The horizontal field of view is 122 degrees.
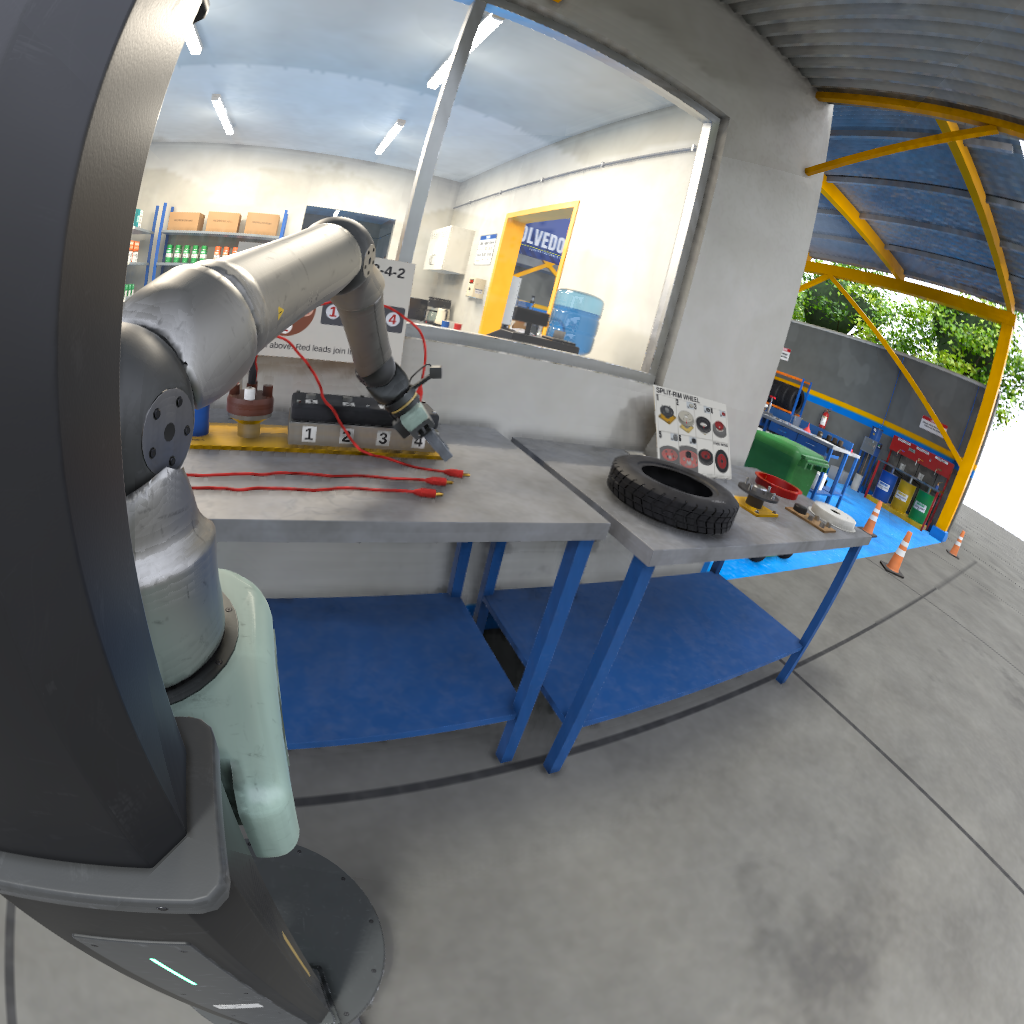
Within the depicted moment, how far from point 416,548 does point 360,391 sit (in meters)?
0.561

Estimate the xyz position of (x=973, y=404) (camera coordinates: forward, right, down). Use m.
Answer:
(5.816, 8.564, -1.995)

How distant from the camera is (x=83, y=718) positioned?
88 mm

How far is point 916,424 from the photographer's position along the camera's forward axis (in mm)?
6987

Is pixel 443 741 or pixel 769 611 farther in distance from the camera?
pixel 769 611

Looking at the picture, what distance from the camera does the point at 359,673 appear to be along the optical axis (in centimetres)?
119.9

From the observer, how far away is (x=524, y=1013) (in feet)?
2.014

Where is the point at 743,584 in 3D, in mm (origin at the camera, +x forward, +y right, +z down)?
(2809, 1482, 464)

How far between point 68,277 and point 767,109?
2.301m

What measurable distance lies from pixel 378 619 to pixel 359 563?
19.9cm

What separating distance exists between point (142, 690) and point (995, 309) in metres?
10.751

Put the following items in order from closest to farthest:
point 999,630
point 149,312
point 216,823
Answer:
point 216,823, point 149,312, point 999,630

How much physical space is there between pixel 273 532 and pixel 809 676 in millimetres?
2412

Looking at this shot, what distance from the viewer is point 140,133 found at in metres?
0.069

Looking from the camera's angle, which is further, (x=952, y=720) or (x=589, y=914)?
(x=952, y=720)

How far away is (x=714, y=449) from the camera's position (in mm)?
1697

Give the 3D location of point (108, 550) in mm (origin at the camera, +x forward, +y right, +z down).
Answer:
(104, -117, 11)

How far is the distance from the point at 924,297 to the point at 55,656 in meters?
11.075

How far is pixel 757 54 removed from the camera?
1.124m

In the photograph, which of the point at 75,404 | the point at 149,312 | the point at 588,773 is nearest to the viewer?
the point at 75,404

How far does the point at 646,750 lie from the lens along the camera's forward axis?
1.438 m

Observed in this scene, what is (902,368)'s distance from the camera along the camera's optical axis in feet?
22.800

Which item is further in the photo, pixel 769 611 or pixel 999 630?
pixel 999 630
